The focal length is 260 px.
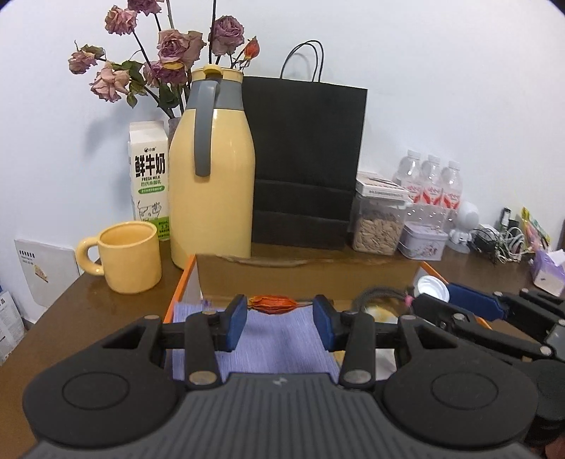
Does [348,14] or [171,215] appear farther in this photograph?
[348,14]

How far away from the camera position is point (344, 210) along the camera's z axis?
0.504 m

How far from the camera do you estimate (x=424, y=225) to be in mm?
553

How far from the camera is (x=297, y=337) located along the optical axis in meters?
0.227

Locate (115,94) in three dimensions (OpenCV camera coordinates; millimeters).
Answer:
(-275, -235, 329)

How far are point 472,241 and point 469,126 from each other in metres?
0.323

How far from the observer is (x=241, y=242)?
0.420 m

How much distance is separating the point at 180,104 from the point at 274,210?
0.920 feet

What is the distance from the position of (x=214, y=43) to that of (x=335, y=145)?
0.930 ft

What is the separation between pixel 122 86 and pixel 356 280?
1.596ft

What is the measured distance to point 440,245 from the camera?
51.7 centimetres

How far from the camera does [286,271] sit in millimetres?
334

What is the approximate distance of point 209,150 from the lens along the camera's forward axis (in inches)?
11.98

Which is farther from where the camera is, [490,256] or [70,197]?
[70,197]

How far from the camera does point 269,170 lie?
1.611 ft

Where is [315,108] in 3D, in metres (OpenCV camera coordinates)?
(0.063, -0.233, 0.440)

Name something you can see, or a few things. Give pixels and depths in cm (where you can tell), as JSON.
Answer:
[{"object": "folded lilac cloth", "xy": [278, 339], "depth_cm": 22.1}, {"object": "small tin", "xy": [423, 242], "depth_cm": 51.0}, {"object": "black paper bag", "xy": [303, 158], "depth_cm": 47.8}, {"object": "dried orange flower bud", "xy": [273, 304]}, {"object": "yellow mug", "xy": [128, 255], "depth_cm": 30.8}, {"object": "tall yellow thermos", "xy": [212, 169], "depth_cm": 33.8}]

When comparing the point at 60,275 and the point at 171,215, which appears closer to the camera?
the point at 171,215
